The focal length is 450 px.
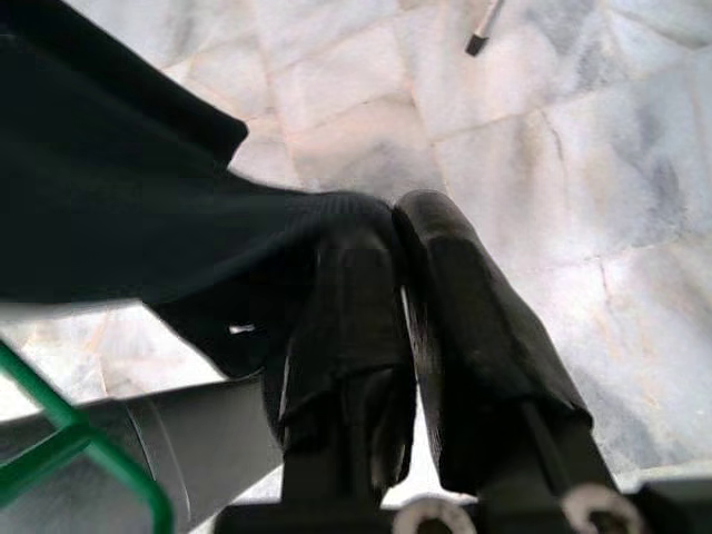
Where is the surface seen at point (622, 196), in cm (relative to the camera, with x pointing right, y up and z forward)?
(43.9, 10.8, 73.2)

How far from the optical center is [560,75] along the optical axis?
2.584 ft

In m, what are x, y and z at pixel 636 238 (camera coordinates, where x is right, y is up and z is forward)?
(0.452, 0.038, 0.716)

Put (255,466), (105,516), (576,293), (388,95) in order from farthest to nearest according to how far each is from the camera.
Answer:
(388,95)
(576,293)
(255,466)
(105,516)

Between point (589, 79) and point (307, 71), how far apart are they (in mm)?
518

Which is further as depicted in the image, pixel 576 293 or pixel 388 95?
pixel 388 95

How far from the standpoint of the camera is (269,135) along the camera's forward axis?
88.8 cm

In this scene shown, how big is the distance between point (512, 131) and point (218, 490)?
731 mm

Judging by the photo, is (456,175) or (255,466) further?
(456,175)

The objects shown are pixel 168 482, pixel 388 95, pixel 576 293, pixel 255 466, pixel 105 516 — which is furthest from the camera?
pixel 388 95

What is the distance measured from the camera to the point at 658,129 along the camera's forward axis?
2.425ft

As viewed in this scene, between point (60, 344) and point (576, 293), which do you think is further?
point (60, 344)

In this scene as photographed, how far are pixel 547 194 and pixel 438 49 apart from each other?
0.342 metres

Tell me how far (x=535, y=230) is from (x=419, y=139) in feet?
0.851

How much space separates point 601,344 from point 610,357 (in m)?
0.023

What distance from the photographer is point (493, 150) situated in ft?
2.581

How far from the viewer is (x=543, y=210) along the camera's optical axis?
29.58 inches

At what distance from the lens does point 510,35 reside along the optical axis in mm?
821

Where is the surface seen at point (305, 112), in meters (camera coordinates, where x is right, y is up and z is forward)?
(-0.094, 0.292, 0.881)

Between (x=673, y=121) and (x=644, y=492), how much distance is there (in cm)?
87.4

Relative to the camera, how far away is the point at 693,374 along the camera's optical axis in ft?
2.196

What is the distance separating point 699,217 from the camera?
2.311 feet

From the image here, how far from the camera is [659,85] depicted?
0.752 meters
